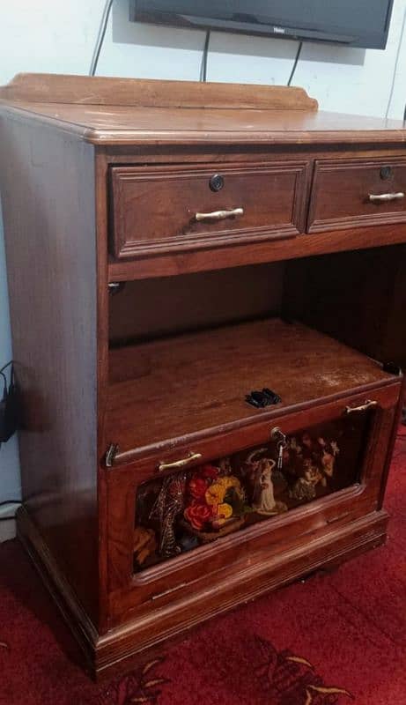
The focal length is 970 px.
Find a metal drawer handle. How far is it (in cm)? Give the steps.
Pixel: (219, 214)
Opposite edges: (195, 218), (243, 211)
Span in the image = √((243 − 195)² + (218 − 211)²) = 49 px
Real span ≈ 9.1 cm
Distance = focal length × real span ÷ span in the image = 970 × 9.1 ÷ 49 = 180.1 cm
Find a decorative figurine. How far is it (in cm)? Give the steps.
Pixel: (169, 512)
Opposite edges: (165, 557), (173, 475)
Span in the image = √((173 − 165)² + (557 − 475)²) = 82 px
Real span ≈ 18.4 cm
Distance = focal length × real span ÷ span in the image = 970 × 18.4 ÷ 82 = 217.7 cm
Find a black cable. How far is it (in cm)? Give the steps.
Pixel: (205, 58)
Opposite edges: (203, 81), (208, 29)
Span in the image = √((208 − 203)² + (81 − 29)²) = 52 px
Real span ≈ 12.4 cm
Distance = focal length × real span ÷ span in the image = 970 × 12.4 ÷ 52 = 231.3 cm
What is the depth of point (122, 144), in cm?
165.6
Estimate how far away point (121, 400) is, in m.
2.060
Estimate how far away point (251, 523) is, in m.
2.248
